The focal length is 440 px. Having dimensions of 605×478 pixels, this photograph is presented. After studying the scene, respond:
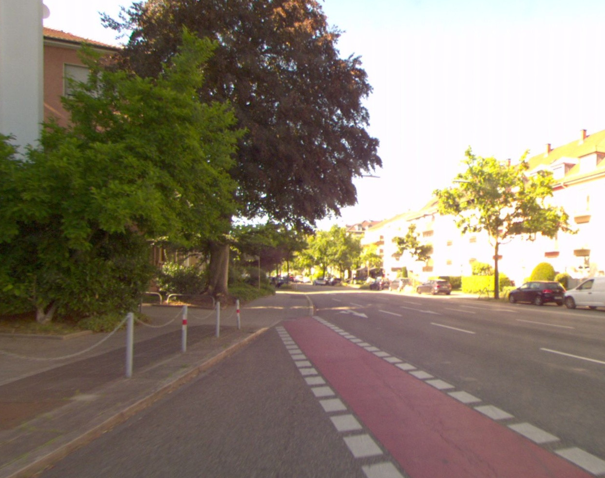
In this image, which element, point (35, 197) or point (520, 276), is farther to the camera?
point (520, 276)

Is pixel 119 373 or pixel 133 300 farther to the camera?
pixel 133 300

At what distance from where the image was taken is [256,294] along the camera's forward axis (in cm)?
2857

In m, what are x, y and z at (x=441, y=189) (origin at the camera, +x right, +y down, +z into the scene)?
(10.39, -3.67, 31.38)

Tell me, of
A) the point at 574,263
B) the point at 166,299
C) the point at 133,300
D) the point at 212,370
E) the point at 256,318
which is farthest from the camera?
the point at 574,263

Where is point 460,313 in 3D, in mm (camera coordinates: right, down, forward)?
(6832, 3154, 17677)

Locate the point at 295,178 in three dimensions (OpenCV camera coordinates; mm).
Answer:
(-32, -2328, 18023)

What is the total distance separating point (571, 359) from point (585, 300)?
15.2 m

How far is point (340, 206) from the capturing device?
833 inches

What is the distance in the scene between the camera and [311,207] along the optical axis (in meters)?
19.8

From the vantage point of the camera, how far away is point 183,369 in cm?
805

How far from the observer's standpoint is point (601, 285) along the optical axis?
19.0 metres

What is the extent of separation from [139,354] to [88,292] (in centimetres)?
299

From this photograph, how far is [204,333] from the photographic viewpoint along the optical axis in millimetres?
12840

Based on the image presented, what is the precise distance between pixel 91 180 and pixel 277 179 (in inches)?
324

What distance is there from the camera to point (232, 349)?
10100 mm

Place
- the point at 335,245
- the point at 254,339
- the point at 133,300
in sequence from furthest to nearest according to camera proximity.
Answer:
1. the point at 335,245
2. the point at 133,300
3. the point at 254,339

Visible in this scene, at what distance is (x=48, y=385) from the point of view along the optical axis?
23.2ft

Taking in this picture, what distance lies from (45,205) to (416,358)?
7.64m

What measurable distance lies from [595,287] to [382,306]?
10.9 meters

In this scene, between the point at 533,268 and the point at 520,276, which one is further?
the point at 520,276

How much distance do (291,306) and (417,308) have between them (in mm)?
6500

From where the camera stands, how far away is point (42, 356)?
9.32 m
